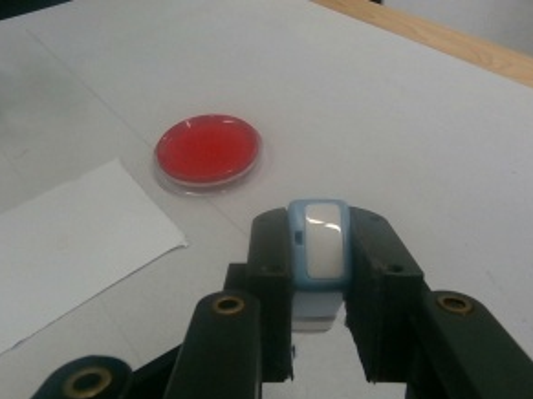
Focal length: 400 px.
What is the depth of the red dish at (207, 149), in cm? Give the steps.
Actual size ≈ 7.6 cm
Edge pixels: (156, 158), (260, 144)
Apparent size = √((260 - 156)² + (158 - 144)²) = 105 px
Distance = focal length × actual size / apparent size = 400 × 7.6 / 105 = 29.0 cm
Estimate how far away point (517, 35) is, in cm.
149.0
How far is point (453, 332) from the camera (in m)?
0.063
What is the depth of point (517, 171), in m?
0.290
